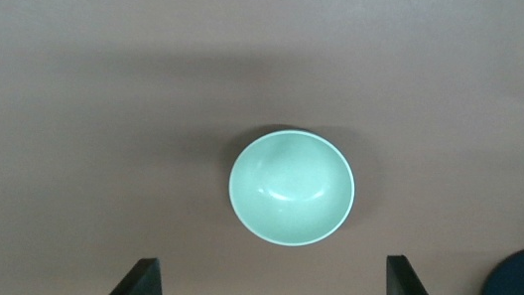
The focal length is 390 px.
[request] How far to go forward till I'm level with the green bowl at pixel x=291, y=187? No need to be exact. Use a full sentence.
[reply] Along where the gripper points, the separation between its tips and the green bowl at pixel x=291, y=187 is 30 cm.
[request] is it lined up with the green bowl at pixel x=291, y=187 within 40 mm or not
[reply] No.
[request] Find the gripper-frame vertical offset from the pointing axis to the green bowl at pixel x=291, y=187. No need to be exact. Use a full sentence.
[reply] In the gripper's frame, the vertical correction needed to align with the green bowl at pixel x=291, y=187 is 5 cm down.
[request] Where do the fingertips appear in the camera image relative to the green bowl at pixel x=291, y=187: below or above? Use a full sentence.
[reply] In the camera image, the fingertips are below the green bowl at pixel x=291, y=187.
